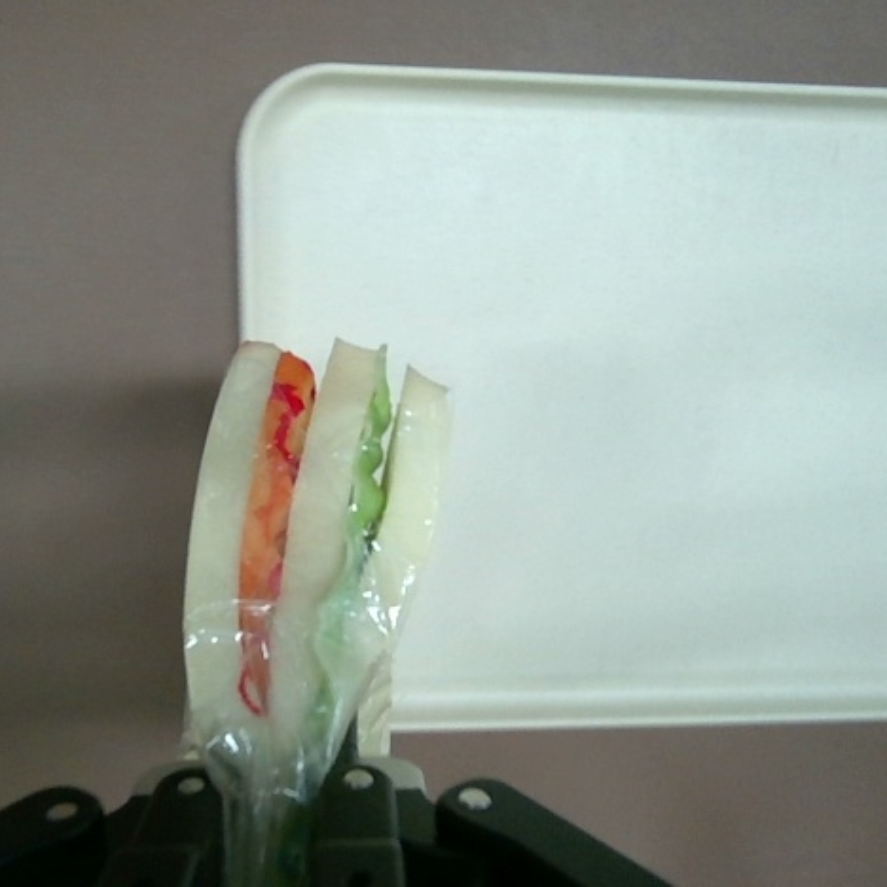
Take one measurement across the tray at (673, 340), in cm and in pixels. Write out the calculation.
Real size: about 27.7 cm
Edge pixels: (615, 78), (615, 724)
Apparent size = 724 - 78 = 646 px
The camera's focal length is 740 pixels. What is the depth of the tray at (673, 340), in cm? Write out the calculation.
Depth = focal length * real size / apparent size = 740 * 27.7 / 646 = 31.7 cm
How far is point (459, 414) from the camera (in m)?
0.304
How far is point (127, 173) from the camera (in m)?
0.279
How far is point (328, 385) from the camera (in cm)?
15.6
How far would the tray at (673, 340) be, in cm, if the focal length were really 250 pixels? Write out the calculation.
Depth = focal length * real size / apparent size = 250 * 27.7 / 646 = 10.7 cm
